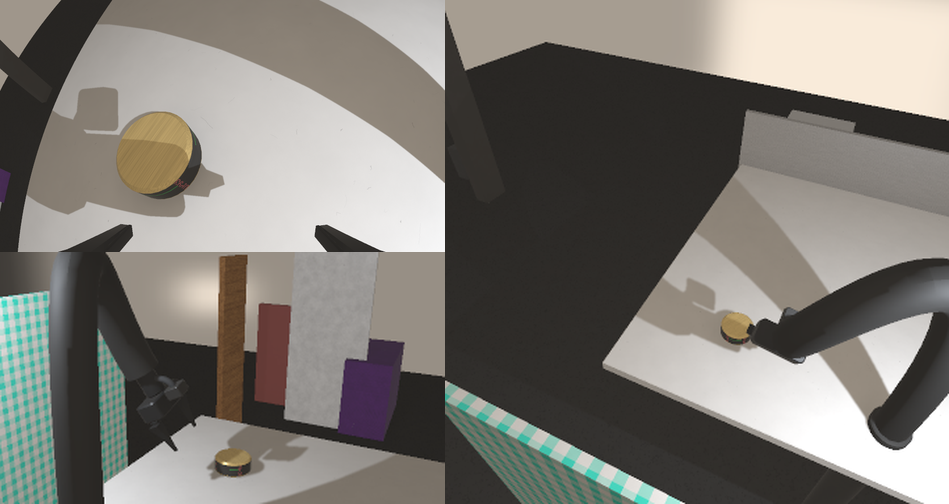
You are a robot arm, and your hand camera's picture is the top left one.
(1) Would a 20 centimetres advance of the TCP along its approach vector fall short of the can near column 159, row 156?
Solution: nope
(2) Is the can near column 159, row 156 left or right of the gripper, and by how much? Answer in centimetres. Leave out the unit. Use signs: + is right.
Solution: -5.8
